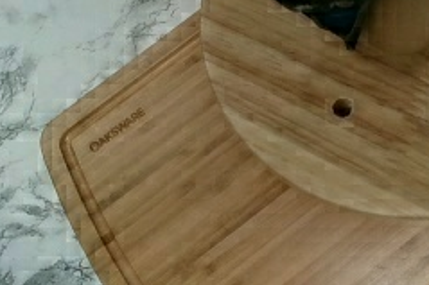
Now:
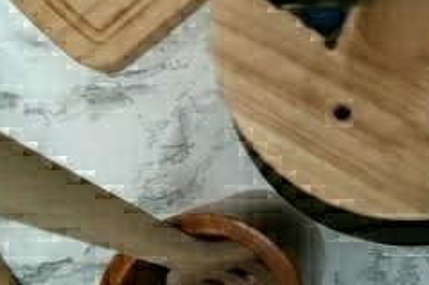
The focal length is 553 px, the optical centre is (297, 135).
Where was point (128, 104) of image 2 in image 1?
out of view
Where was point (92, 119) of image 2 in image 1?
out of view
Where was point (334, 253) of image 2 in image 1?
out of view
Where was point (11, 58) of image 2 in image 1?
out of view
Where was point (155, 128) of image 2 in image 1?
out of view
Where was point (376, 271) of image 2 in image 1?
out of view
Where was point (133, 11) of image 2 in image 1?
out of view
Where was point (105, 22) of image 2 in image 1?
out of view
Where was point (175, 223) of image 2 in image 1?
out of view
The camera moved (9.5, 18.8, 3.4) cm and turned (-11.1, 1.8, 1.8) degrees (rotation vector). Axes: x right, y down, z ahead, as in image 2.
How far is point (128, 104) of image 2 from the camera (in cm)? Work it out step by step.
In image 1: out of view, so can't triangulate
Depth: about 38.1 cm
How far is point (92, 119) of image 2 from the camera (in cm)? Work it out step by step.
In image 1: out of view, so can't triangulate
Depth: about 38.3 cm
